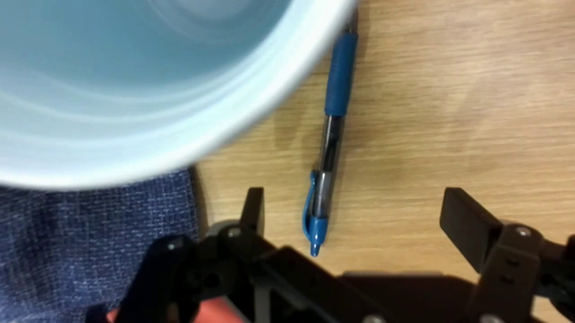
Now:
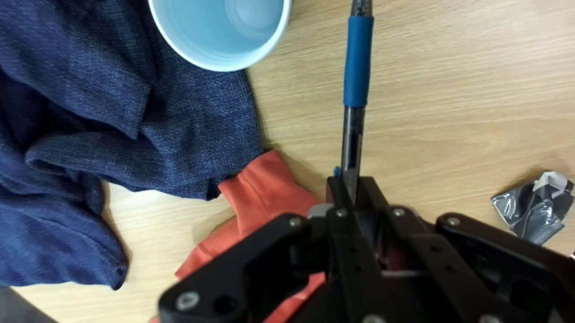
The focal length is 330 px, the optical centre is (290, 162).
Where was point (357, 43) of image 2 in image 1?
moved
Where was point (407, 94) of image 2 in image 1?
[485, 180]
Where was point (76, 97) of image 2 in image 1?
out of view
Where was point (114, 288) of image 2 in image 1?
out of view
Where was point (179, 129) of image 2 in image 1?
[13, 218]
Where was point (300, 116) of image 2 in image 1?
[281, 200]
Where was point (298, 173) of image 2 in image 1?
hidden
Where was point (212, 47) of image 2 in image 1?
[31, 62]
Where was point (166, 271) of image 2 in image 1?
out of view
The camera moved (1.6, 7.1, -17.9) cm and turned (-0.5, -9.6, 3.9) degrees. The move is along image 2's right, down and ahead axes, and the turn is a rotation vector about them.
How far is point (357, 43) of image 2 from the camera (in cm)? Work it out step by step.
Same point in image 1: it moved, so can't triangulate
Depth by eye ≈ 13.8 cm
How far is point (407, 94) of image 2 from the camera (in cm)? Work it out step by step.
Same point in image 1: (485, 180)
Lens distortion: small
Without the rotation = (485, 180) rotated by (0.5, 9.6, -3.9) degrees = (569, 162)
Parallax in x = 569 - 407 = 162 px
Pixels from centre = 569 - 290 = 279 px
Depth = (focal length * move right - pixels from centre * move ahead) / parallax = (330 * 1.6 - 279 * (-17.9)) / 162 = (528 - (-4994.1)) / 162 = 5522.1 / 162 = 34.1 cm
